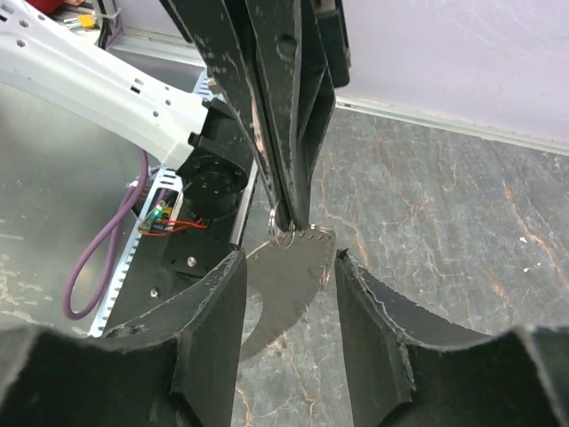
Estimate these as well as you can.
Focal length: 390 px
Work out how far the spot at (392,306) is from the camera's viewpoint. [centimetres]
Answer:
About 9.0cm
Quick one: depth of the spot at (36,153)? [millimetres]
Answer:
About 510mm
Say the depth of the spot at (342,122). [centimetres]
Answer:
About 60.1cm
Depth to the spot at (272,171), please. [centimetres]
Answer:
About 17.0cm
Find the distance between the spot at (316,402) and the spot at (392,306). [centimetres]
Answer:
About 34.9cm
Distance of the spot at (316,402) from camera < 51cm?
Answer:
Yes
